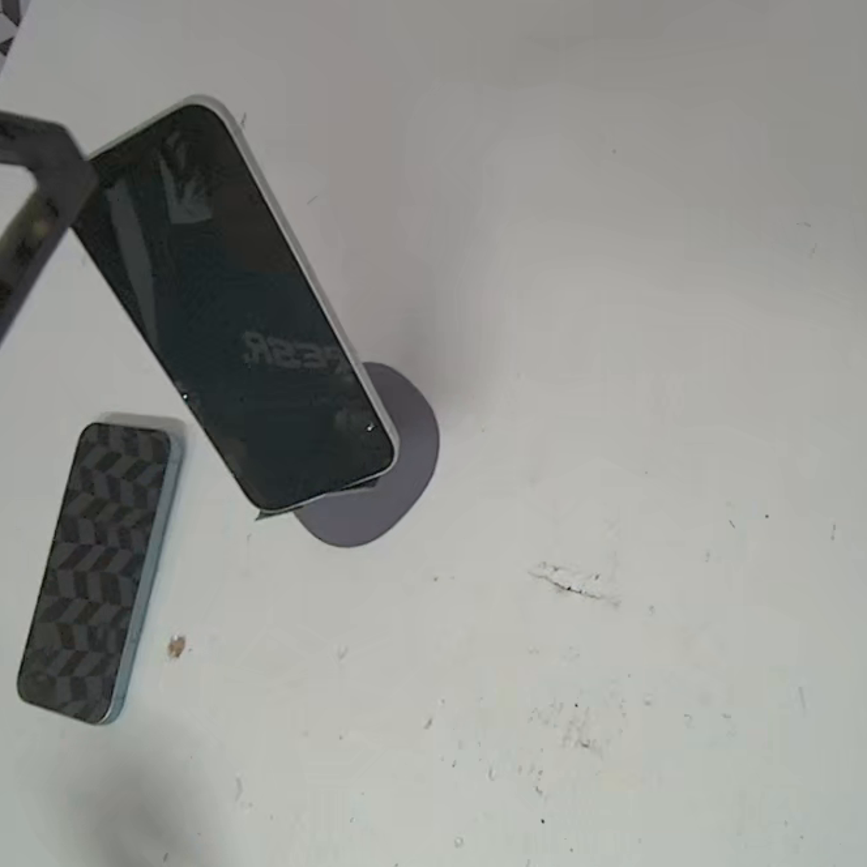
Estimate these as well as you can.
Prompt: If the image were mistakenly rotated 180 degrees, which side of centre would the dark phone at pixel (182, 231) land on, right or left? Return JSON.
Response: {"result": "right"}

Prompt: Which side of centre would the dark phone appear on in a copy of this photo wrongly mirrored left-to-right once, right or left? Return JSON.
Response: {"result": "right"}

